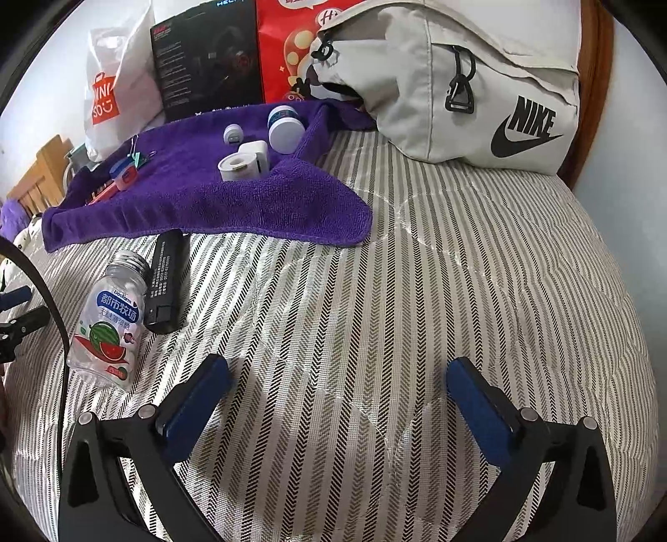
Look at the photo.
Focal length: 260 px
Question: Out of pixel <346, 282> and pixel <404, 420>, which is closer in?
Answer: pixel <404, 420>

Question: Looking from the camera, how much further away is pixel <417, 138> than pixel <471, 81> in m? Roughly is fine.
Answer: 0.06 m

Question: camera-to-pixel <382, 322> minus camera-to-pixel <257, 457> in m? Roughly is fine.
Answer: 0.04 m

